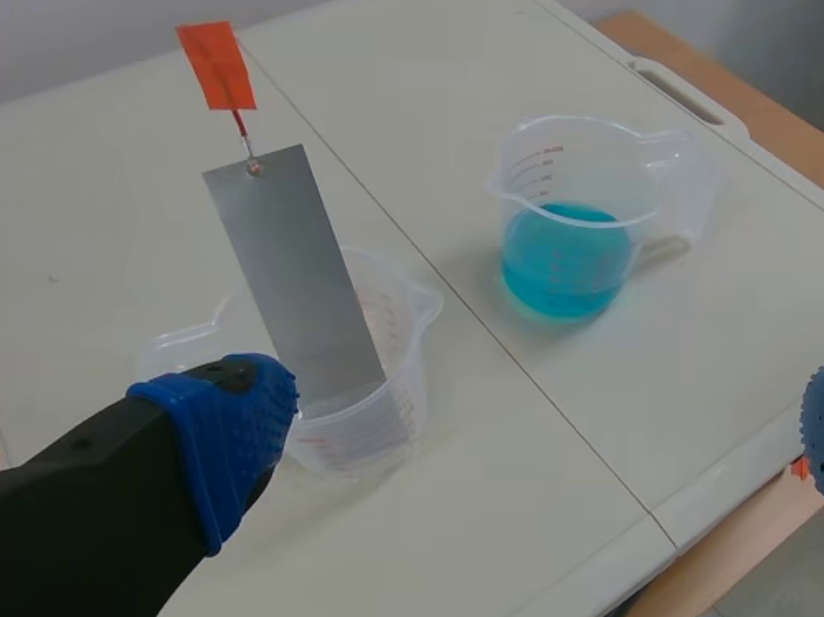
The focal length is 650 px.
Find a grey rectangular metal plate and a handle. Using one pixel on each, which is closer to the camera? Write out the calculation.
Grey rectangular metal plate: pixel (273, 211), depth ≈ 27.8 cm
Handle: pixel (658, 75), depth ≈ 54.5 cm
Depths: 27.8 < 54.5
Closer: grey rectangular metal plate
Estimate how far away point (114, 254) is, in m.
0.404
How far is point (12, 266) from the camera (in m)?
0.395
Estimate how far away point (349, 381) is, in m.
0.308
